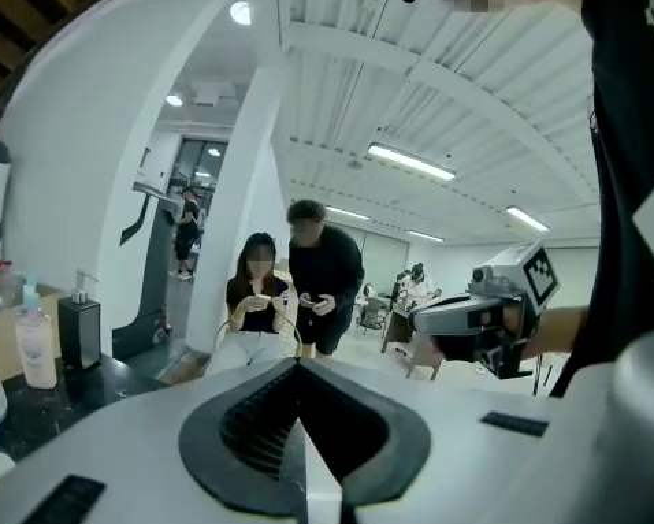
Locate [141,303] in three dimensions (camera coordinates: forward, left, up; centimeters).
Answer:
(92.3, 108.6, -25.5)

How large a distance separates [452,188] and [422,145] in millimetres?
1308

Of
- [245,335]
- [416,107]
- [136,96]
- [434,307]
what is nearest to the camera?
[434,307]

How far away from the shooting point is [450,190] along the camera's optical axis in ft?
11.085

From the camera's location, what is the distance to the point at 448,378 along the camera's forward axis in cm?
252.2

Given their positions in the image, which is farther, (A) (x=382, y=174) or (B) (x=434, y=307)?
(A) (x=382, y=174)

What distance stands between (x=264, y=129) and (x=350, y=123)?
4.747ft

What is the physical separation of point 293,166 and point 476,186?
3249 millimetres

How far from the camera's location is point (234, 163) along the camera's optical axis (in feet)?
4.243

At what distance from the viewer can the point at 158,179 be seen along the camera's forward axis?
4908 mm

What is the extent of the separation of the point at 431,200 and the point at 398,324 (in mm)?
2545

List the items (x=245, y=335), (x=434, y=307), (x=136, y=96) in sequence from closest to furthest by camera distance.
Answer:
1. (x=434, y=307)
2. (x=136, y=96)
3. (x=245, y=335)

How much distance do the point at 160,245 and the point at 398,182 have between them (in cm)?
369.2

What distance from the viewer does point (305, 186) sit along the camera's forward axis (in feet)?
14.906

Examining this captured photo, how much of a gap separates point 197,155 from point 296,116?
488.7 centimetres

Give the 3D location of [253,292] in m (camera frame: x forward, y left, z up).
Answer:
(1.201, 0.443, -0.187)

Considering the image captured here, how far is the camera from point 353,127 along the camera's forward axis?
238.0 centimetres

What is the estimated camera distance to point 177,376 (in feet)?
3.093

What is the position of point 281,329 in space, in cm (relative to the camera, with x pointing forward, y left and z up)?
(126.9, 28.6, -43.4)

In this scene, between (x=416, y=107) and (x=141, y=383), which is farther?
(x=416, y=107)

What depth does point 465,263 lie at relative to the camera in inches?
186.67

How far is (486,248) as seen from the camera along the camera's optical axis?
14.984 feet
